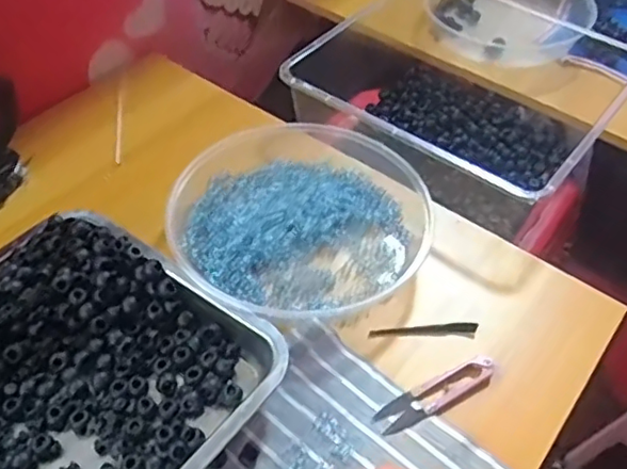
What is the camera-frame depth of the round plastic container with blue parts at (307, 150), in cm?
58.0
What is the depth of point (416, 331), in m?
0.523
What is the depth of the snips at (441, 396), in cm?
48.6
